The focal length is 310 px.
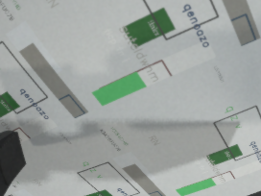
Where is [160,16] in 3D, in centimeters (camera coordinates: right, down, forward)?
(0.9, -2.4, 9.0)

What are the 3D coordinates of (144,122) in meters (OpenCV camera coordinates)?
(0.005, 0.009, 0.116)

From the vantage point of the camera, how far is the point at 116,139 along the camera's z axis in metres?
0.123

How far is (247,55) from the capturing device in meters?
0.095

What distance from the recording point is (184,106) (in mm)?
111

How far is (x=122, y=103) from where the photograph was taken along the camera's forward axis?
111 mm

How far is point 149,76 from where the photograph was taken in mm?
103

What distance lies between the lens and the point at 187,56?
97 mm

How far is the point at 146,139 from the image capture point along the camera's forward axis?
12.2 cm

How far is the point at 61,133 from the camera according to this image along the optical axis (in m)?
0.124

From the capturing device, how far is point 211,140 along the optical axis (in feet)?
0.396
